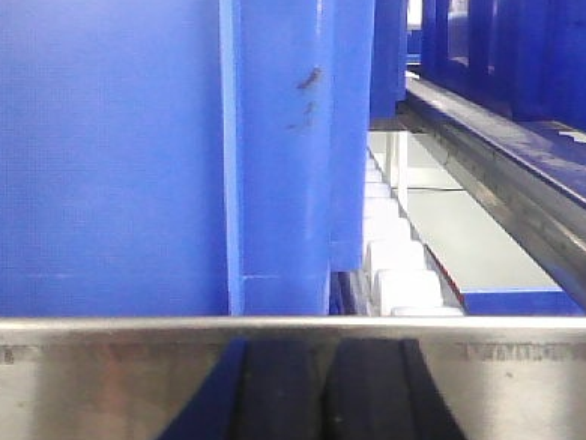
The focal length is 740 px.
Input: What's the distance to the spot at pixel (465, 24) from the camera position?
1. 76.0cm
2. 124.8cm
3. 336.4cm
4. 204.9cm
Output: 1.
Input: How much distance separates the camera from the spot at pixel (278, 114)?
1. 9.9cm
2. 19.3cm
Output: 2.
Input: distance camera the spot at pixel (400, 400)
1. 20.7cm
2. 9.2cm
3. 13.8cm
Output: 2.
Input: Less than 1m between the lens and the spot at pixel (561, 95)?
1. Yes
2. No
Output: 1.
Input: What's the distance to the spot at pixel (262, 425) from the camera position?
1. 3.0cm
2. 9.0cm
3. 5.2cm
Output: 2.
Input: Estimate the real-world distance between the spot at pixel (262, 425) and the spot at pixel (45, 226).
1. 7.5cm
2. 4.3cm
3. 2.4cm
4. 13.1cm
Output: 4.
